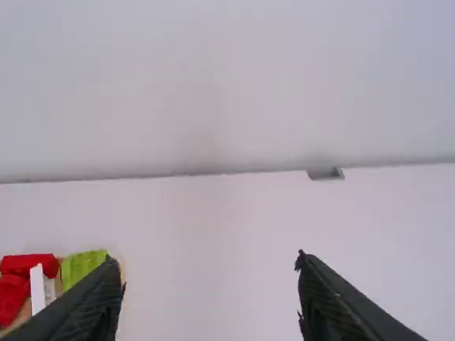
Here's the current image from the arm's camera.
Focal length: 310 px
Question: Find the distance between the red block at [26, 263] and the camera. Answer in a sentence.
Answer: It's roughly 39.6 cm from the lens.

Question: The white block at [40, 289]: how far in front of the fingers, along the direction the hand points? Tell me briefly.
Answer: 18.7 cm from the fingertips.

Question: Give the straight-line distance between the lime-green block at [81, 266] and the tool tip. Tell me briefly.
Answer: Something like 36.0 cm.

Question: what in-plane offset gets the end effector aligned with the white block at [40, 289] in the wrist cam view
Answer in a sentence.
Answer: Shift 19.8 cm left and 22.1 cm down.

Question: What side-to-side motion aligns the claw with the red block at [26, 263]? Tell me briefly.
Answer: Best guess: 23.6 cm left.

